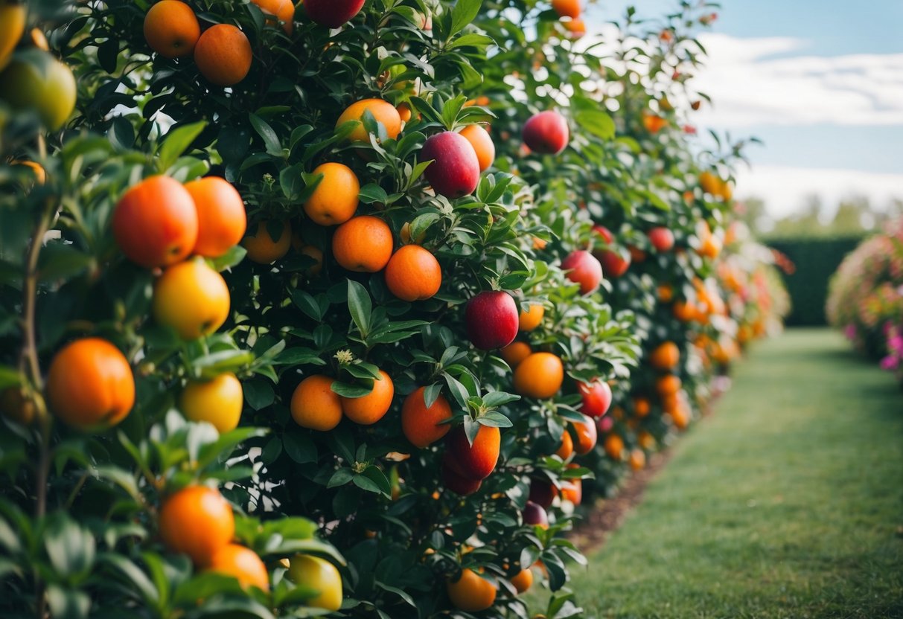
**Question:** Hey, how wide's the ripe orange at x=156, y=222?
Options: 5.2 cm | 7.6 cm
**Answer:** 7.6 cm

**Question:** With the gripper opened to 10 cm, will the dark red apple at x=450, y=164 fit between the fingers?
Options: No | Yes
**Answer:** Yes

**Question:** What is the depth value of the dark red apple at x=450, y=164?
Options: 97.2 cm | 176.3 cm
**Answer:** 97.2 cm

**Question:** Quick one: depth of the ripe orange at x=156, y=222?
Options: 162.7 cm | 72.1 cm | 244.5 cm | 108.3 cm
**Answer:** 72.1 cm

